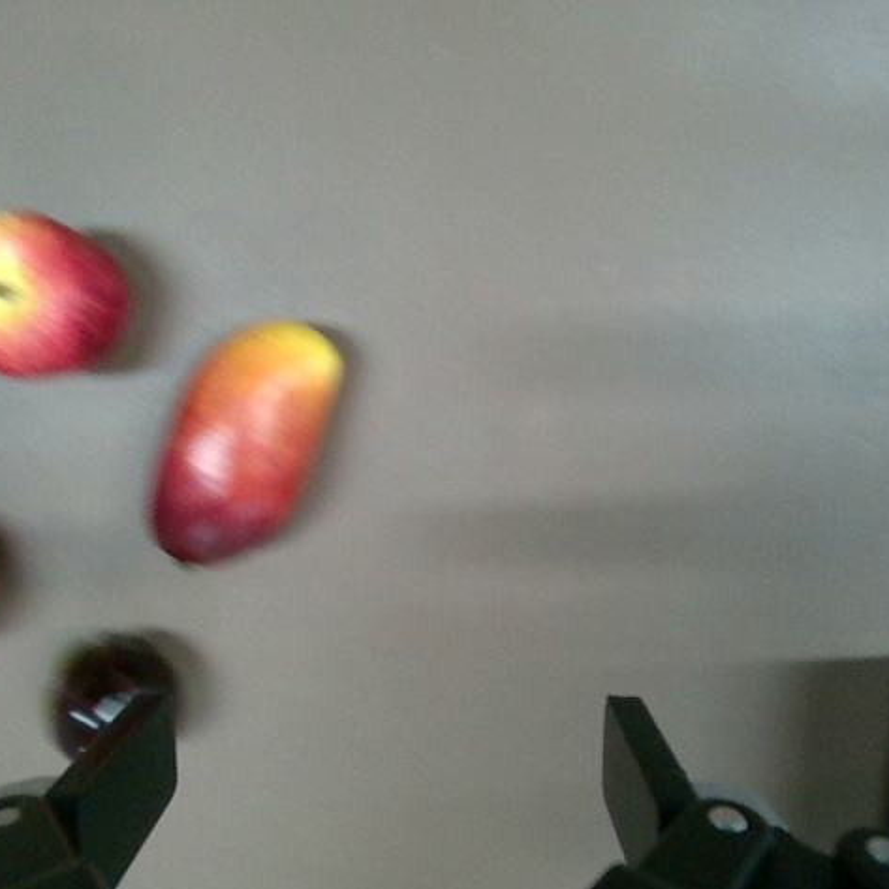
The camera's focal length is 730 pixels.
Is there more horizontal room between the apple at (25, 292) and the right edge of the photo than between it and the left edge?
yes
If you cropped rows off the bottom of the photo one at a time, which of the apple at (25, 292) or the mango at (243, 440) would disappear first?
the mango
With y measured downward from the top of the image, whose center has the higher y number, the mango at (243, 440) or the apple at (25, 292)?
the mango
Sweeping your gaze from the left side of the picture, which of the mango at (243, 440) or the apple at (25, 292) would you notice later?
the mango
